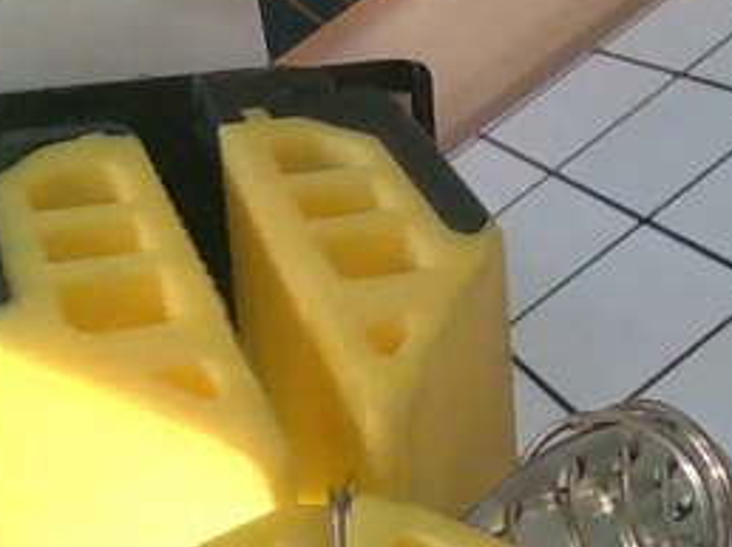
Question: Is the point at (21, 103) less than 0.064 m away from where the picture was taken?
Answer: No

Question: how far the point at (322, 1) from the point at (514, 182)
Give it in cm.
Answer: Roughly 19.2 cm

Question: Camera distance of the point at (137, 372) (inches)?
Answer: Roughly 4.0 in

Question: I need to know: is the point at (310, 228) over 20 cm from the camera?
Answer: No

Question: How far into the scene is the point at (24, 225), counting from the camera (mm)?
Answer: Roughly 121 mm

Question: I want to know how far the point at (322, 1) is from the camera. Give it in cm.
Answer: Roughly 75.9 cm

